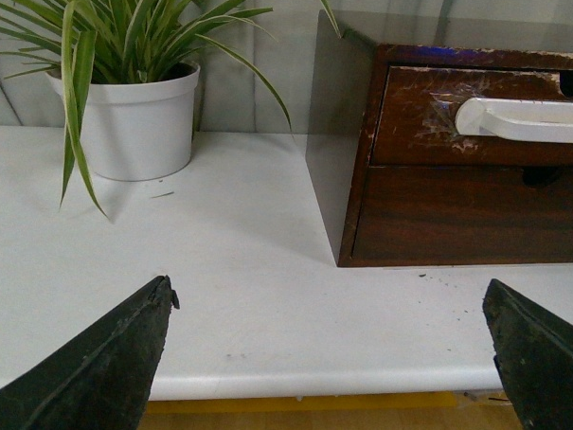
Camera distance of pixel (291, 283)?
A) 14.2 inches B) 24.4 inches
A)
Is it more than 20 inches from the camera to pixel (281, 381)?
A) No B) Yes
A)
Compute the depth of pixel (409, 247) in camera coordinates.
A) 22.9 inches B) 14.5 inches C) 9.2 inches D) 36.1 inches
B)
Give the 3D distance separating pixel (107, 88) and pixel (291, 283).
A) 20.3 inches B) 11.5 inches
B)
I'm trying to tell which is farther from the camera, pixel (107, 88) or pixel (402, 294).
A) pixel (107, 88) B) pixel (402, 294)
A)
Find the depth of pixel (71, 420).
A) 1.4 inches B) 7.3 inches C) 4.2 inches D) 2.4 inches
D)
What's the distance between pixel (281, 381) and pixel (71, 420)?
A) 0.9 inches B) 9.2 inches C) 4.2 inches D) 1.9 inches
B)
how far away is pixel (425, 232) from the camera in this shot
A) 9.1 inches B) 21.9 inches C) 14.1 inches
C)
